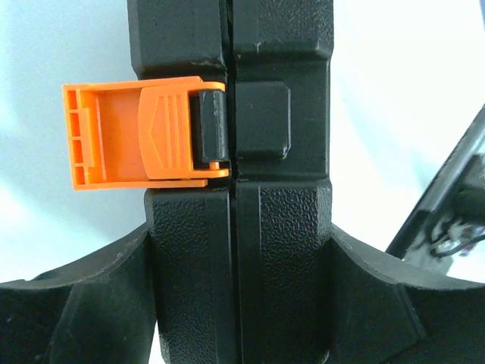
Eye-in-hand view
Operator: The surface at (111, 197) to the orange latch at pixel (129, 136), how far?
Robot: 10.4 cm
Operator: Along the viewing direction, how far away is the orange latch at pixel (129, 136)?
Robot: 10.8 cm
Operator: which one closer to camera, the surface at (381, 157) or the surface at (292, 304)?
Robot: The surface at (292, 304)
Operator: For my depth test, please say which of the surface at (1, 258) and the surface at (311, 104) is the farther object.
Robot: The surface at (1, 258)
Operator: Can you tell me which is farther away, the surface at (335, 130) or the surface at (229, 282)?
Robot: The surface at (335, 130)
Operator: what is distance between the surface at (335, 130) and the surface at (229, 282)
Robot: 25.0 cm
